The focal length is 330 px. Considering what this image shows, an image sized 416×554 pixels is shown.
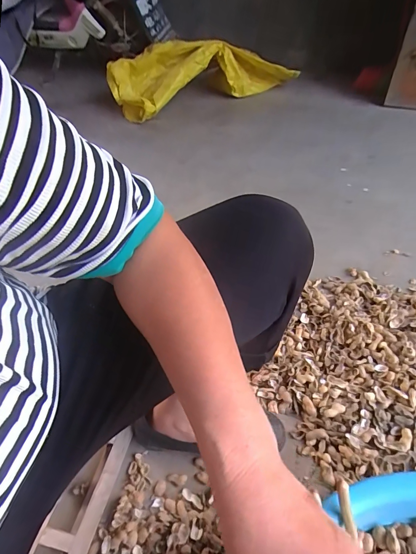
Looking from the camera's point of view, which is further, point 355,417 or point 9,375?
point 355,417

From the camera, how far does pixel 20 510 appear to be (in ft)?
0.952

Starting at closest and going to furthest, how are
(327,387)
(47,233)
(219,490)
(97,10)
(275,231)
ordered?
1. (219,490)
2. (47,233)
3. (275,231)
4. (327,387)
5. (97,10)

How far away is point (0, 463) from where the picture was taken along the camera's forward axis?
0.201m

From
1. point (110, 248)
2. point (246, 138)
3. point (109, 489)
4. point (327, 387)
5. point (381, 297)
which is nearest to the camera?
point (110, 248)

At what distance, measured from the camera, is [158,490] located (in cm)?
53.8

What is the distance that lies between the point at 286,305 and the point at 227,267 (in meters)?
0.073

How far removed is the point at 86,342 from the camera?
1.127 ft

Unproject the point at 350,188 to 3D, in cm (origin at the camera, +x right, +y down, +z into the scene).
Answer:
(45.1, -28.2, 103.8)

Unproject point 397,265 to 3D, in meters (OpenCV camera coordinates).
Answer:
(0.469, -0.029, 0.813)

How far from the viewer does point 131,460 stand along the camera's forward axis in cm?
57.3

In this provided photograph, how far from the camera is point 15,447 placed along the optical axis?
0.208 metres

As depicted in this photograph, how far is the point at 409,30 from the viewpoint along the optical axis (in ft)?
3.441

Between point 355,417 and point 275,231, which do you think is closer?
point 275,231

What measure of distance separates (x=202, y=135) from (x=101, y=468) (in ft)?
4.122

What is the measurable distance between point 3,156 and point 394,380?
65.5 centimetres

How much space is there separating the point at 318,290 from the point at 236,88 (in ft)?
4.130

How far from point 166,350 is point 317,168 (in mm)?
1071

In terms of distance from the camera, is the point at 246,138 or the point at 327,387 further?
the point at 246,138

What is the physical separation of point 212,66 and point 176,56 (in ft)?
0.823

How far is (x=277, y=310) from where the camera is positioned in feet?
1.088

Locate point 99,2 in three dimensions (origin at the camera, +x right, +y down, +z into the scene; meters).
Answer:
(-0.555, -1.408, 1.679)

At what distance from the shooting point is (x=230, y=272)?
0.343 meters
